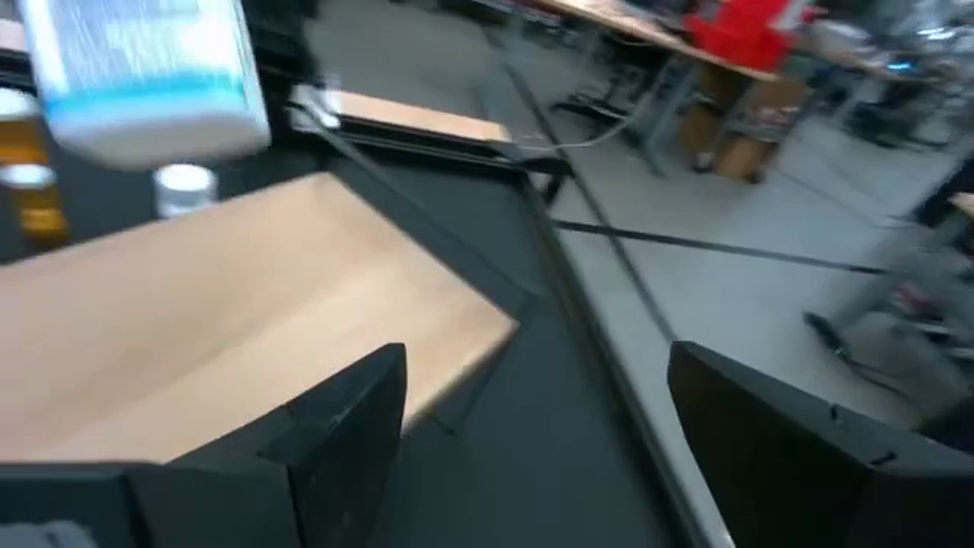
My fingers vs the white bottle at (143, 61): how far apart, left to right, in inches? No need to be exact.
That's 4 inches left.
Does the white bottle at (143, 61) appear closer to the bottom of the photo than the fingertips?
No.
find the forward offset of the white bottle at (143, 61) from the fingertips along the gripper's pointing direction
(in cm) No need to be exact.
Roughly 4 centimetres.
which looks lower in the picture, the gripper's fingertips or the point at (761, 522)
In the picture, the point at (761, 522) appears lower than the gripper's fingertips.
